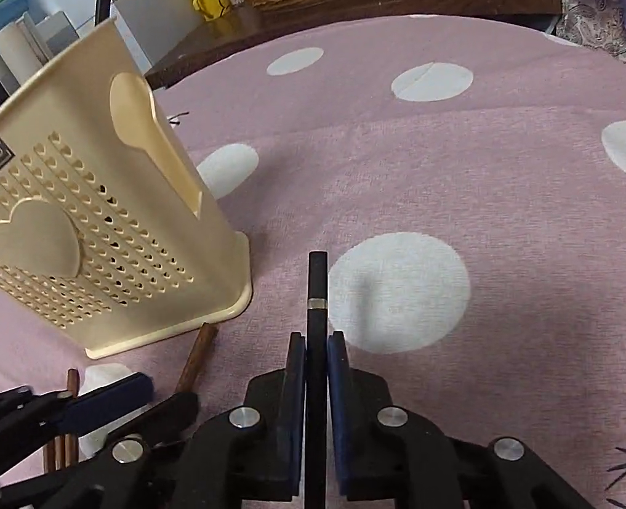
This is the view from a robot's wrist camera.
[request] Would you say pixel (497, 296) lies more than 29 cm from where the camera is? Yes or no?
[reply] no
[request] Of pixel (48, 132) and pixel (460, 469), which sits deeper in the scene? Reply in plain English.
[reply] In terms of distance to the camera, between pixel (48, 132) and pixel (460, 469) the larger belongs to pixel (48, 132).
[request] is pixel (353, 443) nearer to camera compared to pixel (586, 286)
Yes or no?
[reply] yes
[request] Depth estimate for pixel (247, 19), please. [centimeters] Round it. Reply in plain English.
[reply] In this image, the depth of pixel (247, 19) is roughly 64 cm.
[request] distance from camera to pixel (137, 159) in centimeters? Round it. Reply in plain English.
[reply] The picture puts pixel (137, 159) at a depth of 13 cm.
